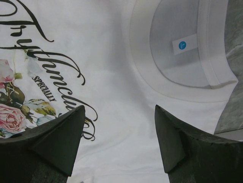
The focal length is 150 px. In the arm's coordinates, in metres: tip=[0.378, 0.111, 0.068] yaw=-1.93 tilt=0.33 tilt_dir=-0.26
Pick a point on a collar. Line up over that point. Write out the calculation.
Collar: pixel (171, 88)
Spot straight below the gripper: (122, 83)
Gap right in the image ≈ 0.065 m
Gap up in the image ≈ -0.009 m
Image right, in the arm's axes = (cos(yaw), sin(yaw)) = (cos(-1.93), sin(-1.93)) = (-0.352, -0.936)
Image up, in the arm's axes = (-sin(yaw), cos(yaw)) = (0.936, -0.352)
Move = gap right × image right + gap up × image up = 0.065 × (-0.352, -0.936) + (-0.009) × (0.936, -0.352) = (-0.031, -0.058) m
Target = tip + move = (0.378, 0.111) + (-0.031, -0.058) = (0.347, 0.053) m
Length of the move = √((-0.031)² + (-0.058)²) = 0.066 m
Lined up before moving (within 0.02 m)? 0.066 ≥ 0.02, so no
